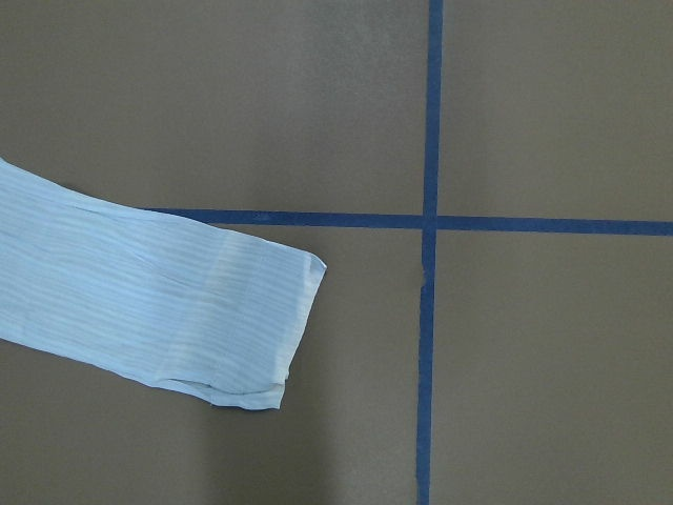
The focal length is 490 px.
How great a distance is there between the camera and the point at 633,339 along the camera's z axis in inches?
13.44

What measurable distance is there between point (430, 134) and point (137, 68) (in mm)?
223

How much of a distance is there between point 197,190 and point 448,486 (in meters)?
0.278

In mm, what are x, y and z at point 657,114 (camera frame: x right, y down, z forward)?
(228, -98, 345)

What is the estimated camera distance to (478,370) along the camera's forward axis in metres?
0.345

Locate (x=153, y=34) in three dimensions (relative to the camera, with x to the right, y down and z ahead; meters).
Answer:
(-0.138, -0.162, 0.363)

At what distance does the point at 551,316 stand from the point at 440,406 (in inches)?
4.00

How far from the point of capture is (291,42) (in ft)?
1.173

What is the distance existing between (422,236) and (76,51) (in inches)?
11.56

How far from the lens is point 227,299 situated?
35.1 cm

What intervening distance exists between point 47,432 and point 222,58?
0.304 m

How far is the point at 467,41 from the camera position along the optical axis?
0.353m

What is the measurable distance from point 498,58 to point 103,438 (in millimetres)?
399

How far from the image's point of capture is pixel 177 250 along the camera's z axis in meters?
0.355

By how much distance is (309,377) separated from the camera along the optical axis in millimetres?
351

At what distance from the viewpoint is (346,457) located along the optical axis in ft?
1.137

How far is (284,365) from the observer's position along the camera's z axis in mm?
344

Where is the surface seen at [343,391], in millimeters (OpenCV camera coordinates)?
(4, 101, 349)
